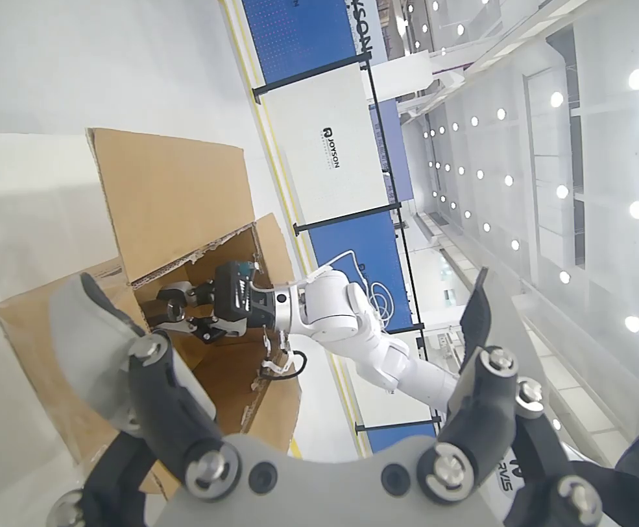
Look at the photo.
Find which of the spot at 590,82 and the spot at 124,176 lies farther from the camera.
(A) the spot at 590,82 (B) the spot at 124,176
A
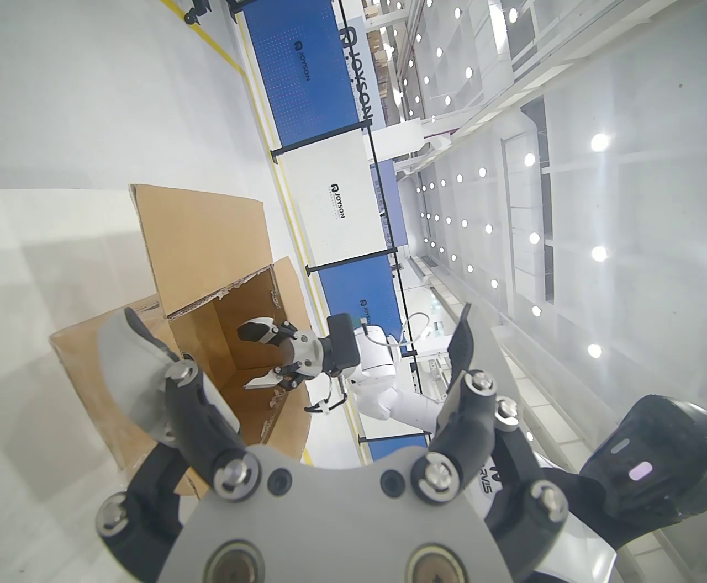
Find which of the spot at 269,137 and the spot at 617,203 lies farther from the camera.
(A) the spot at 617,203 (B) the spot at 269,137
A
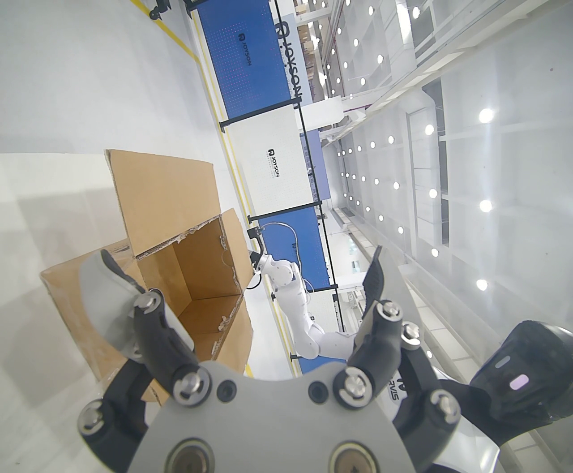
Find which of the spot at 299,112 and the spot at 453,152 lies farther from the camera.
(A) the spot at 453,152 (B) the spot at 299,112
A
